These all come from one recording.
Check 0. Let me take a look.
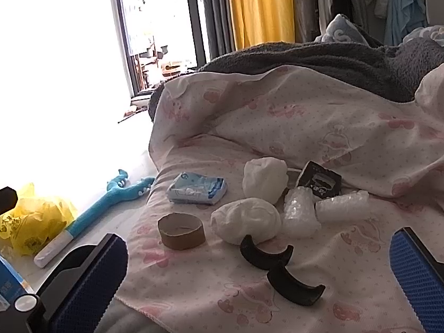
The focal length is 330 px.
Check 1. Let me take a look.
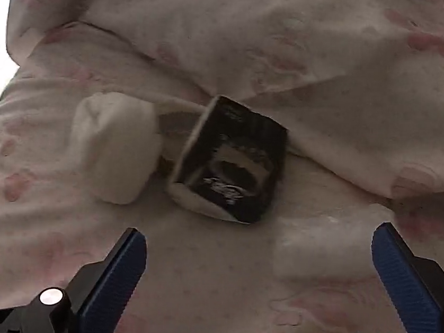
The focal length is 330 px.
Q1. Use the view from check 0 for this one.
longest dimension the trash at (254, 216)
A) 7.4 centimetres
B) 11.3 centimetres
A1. A) 7.4 centimetres

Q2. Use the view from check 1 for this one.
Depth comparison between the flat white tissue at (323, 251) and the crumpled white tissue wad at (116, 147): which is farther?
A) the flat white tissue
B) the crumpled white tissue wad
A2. B) the crumpled white tissue wad

